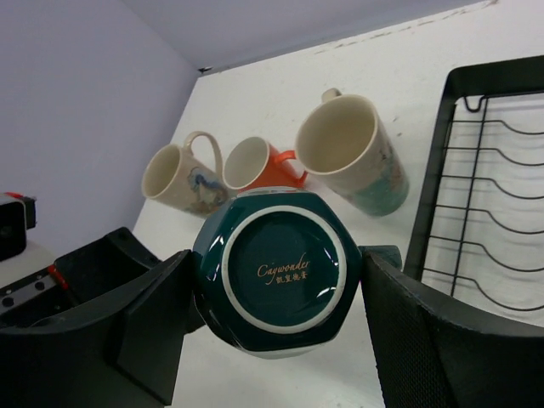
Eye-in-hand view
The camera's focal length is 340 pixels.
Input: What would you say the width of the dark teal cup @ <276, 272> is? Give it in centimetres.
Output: Close to 6.1 centimetres.
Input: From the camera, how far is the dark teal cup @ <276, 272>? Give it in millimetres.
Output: Roughly 123 millimetres from the viewpoint.
